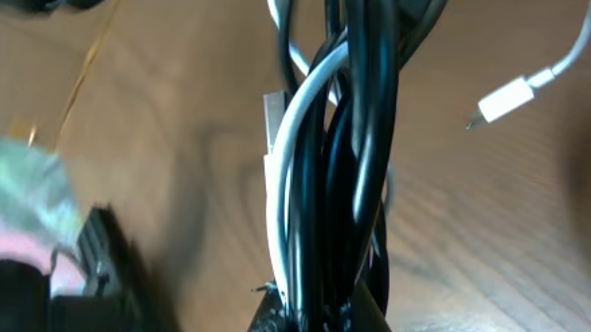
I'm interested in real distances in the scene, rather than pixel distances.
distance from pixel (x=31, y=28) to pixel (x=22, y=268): 56.1 cm
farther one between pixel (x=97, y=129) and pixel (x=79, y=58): Pixel (x=79, y=58)
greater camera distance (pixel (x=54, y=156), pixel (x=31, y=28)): Pixel (x=54, y=156)
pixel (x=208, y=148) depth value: 44.3 cm
